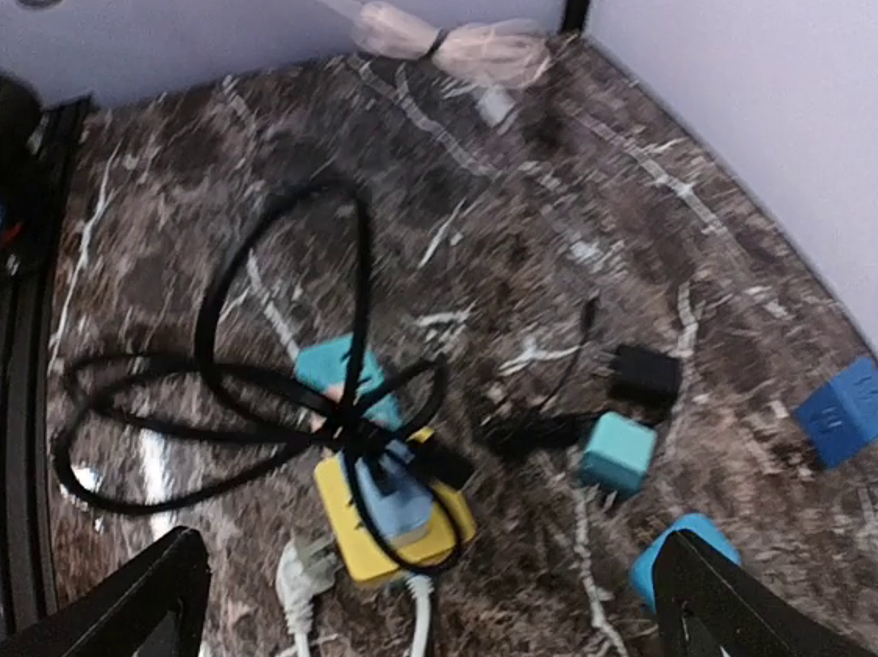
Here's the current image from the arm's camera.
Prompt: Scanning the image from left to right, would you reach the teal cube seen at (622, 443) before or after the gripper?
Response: After

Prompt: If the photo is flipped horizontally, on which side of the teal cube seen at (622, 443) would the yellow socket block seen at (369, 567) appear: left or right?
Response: Right

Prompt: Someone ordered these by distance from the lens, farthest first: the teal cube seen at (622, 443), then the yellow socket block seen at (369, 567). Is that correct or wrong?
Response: Correct

